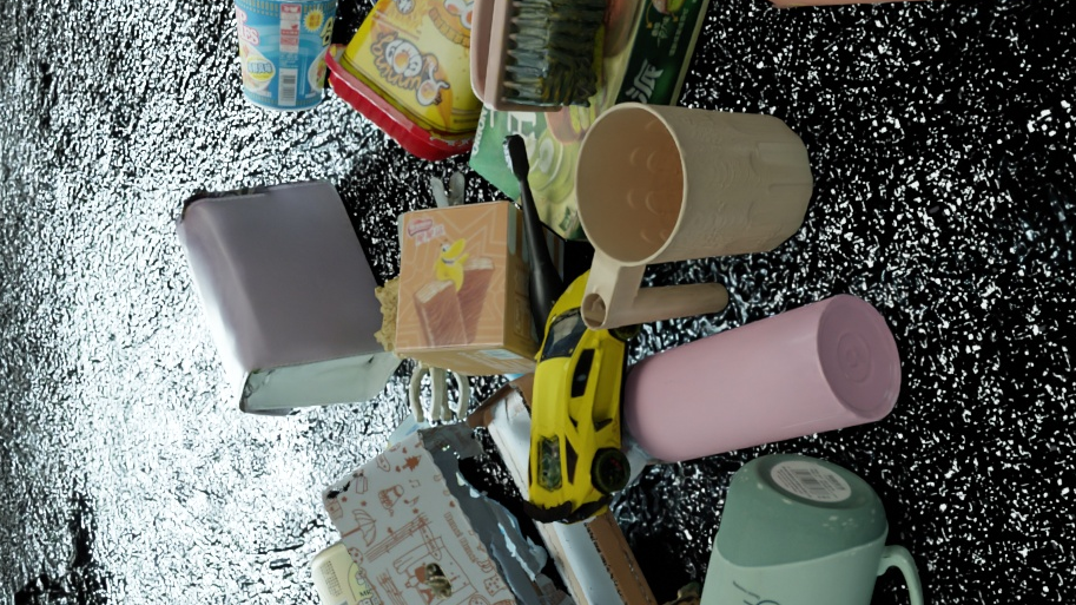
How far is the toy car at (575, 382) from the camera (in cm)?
62.9
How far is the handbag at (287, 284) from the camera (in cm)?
94.3
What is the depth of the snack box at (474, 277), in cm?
71.3
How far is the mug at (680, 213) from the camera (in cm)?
59.2
